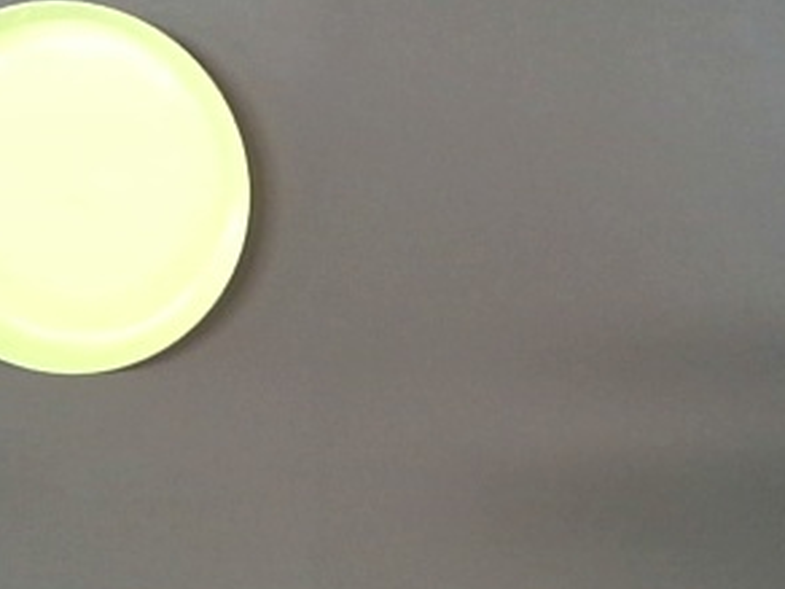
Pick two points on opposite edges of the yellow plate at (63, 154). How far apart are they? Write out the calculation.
Real size ≈ 18.5 cm
Edges: (64, 1), (64, 372)
Size in pixels = 372 - 1 = 371 px
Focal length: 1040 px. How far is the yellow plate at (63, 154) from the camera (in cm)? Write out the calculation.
Distance = focal length · real size / size in pixels = 1040 · 18.5 / 371 = 51.9 cm
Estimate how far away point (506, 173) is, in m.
0.522
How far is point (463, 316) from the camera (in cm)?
53.3
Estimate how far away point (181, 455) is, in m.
0.549
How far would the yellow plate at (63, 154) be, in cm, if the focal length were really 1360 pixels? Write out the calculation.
Distance = focal length · real size / size in pixels = 1360 · 18.5 / 371 = 67.8 cm
